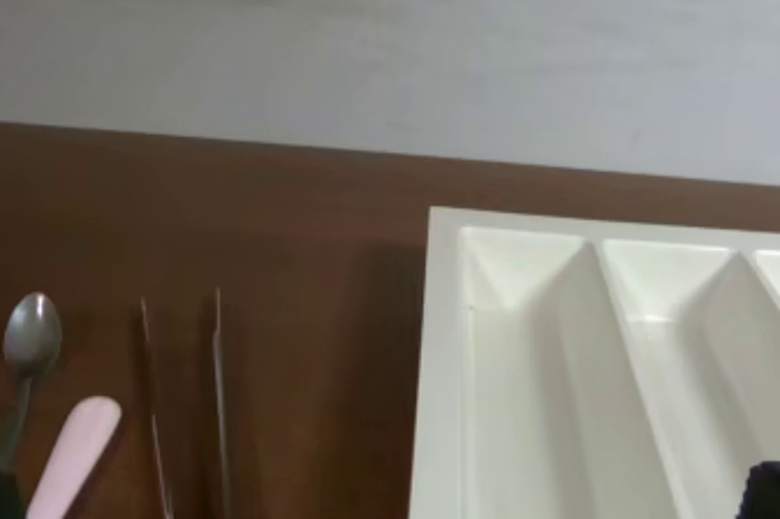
Input: Going to the sticks at pixel column 223, row 448 and then back again, does the gripper move rightward first, in the camera's view?
Output: No
Input: Splitting the image with a vertical line between the sticks at pixel column 223, row 448 and the knife at pixel column 70, row 471, is the knife at pixel column 70, row 471 in the left or right part?
Output: Left
Input: To slide the knife at pixel column 70, row 471 toward the centre of the photo, which side of it should you push on, left or right?
Output: Left
